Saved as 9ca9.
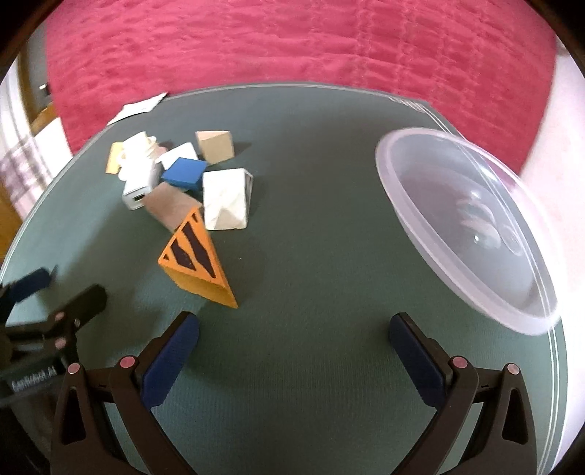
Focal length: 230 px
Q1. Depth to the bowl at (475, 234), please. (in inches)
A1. 5.8 inches

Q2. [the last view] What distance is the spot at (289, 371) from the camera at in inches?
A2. 3.9 inches

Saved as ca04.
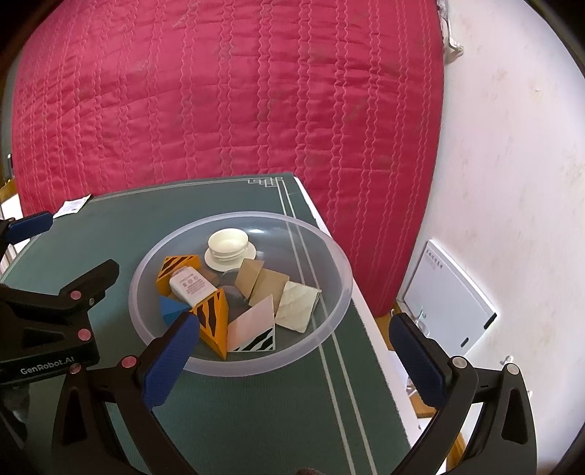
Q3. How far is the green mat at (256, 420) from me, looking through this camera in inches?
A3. 5.0 inches

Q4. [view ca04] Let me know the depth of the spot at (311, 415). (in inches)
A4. 5.2 inches

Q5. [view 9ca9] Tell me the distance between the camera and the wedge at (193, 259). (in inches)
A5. 4.0 inches

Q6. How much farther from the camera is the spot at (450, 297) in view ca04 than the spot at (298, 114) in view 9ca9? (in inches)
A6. 14.2 inches

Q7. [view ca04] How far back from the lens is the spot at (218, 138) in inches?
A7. 20.3 inches

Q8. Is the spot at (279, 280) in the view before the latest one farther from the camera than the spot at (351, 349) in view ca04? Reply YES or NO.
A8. NO

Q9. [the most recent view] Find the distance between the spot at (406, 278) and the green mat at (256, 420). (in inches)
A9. 37.4 inches

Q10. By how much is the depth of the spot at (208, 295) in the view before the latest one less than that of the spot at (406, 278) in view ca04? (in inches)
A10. 31.5 inches

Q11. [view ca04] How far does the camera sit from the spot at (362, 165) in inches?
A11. 24.0 inches

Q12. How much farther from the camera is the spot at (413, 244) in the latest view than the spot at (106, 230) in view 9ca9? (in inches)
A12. 26.4 inches

